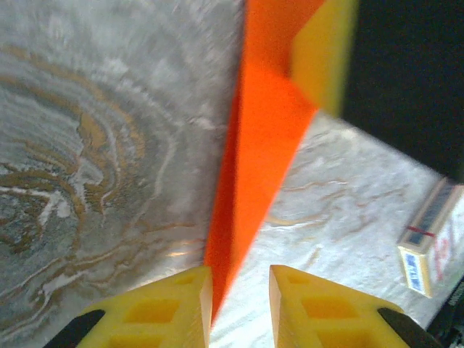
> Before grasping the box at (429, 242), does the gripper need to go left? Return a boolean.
false
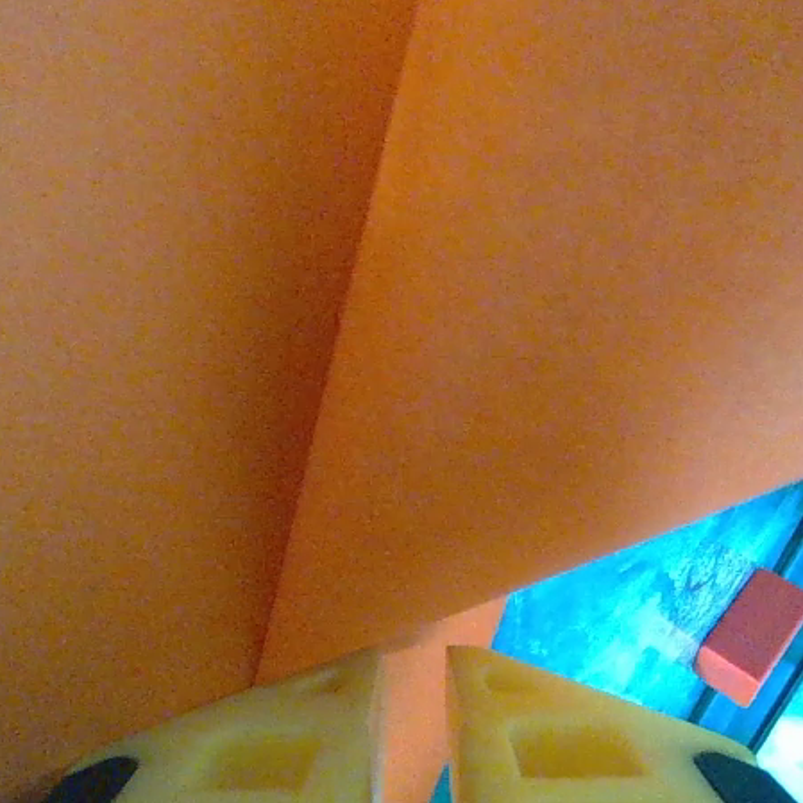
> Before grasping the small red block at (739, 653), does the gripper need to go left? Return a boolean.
false
